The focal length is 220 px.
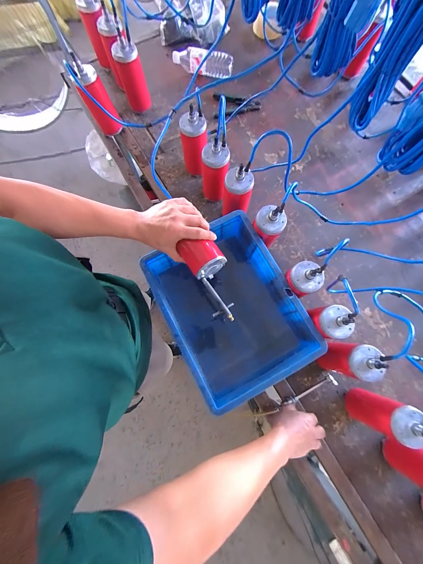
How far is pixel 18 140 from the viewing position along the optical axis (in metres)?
1.353

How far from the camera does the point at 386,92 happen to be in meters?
0.360

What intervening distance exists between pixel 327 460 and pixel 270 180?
838 millimetres

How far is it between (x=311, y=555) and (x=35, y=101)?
3054 mm

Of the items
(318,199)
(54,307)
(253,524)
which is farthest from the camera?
(253,524)

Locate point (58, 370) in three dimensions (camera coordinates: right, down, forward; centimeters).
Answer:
(-16.4, 9.4, 23.3)

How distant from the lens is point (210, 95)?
31.31 inches

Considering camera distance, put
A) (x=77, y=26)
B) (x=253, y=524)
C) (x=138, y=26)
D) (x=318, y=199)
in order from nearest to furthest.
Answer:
1. (x=318, y=199)
2. (x=138, y=26)
3. (x=253, y=524)
4. (x=77, y=26)

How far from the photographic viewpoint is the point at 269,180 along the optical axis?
746 millimetres

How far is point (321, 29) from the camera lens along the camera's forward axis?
1.221 ft

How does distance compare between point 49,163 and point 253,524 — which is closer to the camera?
point 253,524

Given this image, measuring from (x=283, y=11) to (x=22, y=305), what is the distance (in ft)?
2.167

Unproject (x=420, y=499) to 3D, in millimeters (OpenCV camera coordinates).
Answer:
(517, 540, 538)

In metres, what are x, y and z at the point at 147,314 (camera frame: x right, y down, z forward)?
(-0.173, 0.089, 0.589)

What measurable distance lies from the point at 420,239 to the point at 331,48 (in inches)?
24.04

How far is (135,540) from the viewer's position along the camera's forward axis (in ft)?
0.765

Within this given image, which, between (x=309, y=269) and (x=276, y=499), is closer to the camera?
(x=309, y=269)

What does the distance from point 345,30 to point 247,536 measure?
2.002m

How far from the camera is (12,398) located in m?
0.187

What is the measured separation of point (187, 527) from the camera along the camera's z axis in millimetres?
288

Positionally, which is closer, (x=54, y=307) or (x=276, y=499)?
(x=54, y=307)

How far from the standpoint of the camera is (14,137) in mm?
1323

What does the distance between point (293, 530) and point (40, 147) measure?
2661 millimetres
